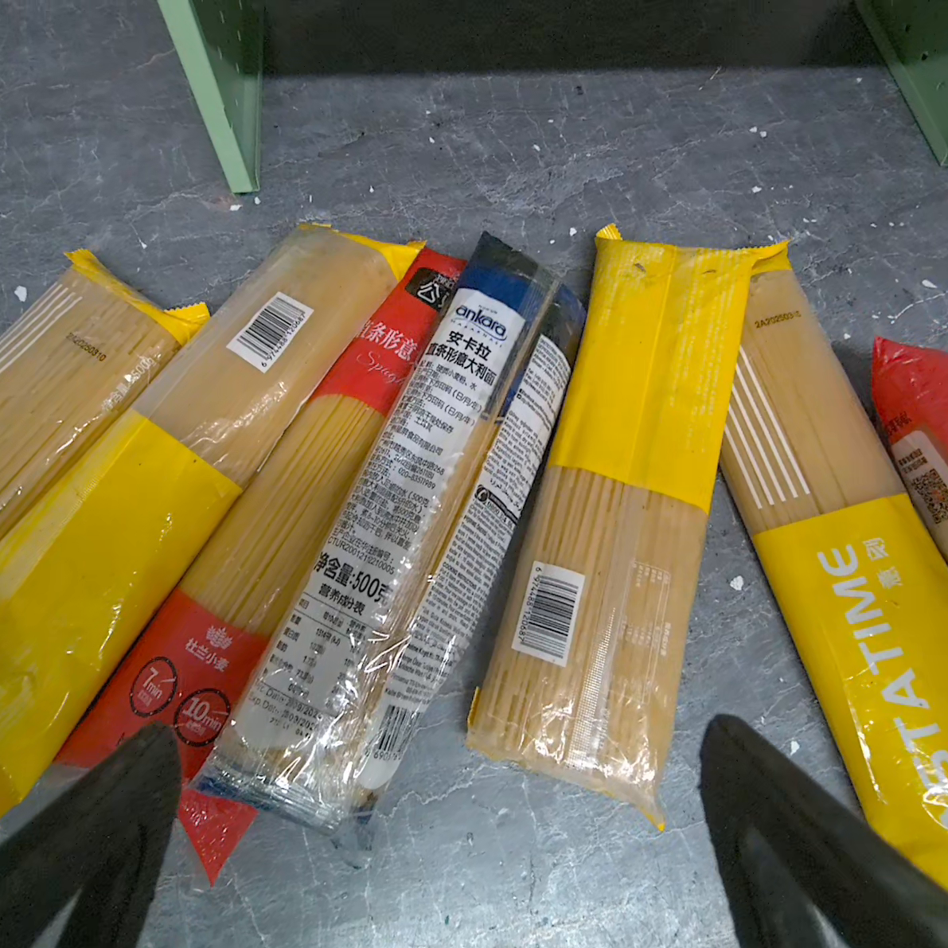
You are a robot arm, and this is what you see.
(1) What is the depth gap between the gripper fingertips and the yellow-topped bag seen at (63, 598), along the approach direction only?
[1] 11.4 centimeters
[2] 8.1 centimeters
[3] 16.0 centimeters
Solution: [1]
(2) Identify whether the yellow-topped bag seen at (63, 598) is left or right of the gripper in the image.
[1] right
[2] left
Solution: [2]
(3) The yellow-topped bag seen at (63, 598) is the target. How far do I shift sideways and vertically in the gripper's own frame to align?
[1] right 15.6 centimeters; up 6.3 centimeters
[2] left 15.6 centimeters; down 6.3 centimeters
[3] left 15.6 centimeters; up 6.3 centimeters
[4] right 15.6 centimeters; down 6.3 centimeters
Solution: [2]
